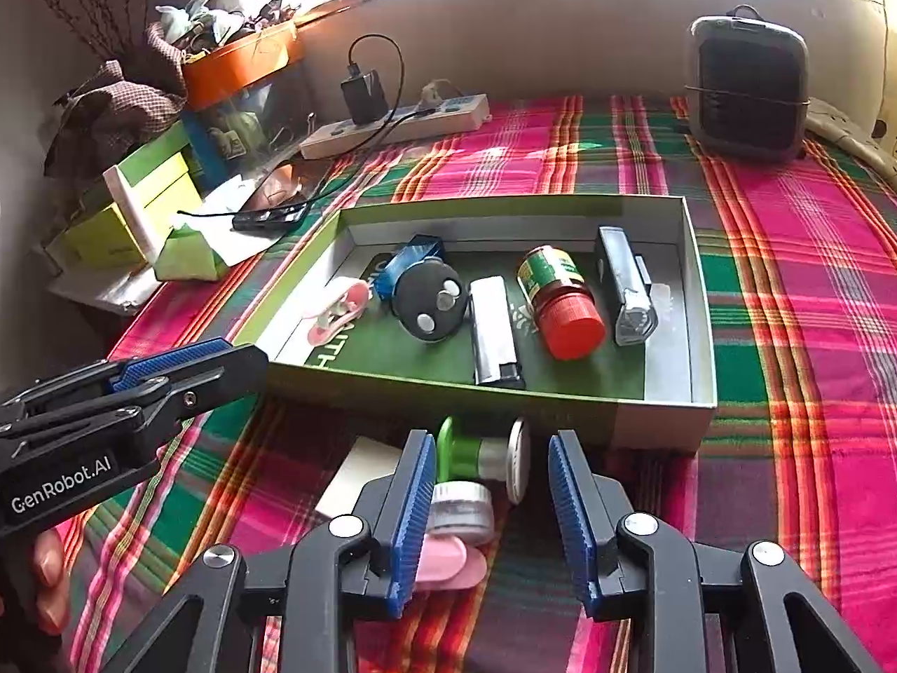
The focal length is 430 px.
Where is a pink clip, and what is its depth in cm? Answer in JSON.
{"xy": [344, 299], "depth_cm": 25.0}
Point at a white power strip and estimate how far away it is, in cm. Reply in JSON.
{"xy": [457, 116], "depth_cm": 45.1}
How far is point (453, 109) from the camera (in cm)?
45.6
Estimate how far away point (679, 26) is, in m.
0.41
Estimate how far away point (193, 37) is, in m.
0.45
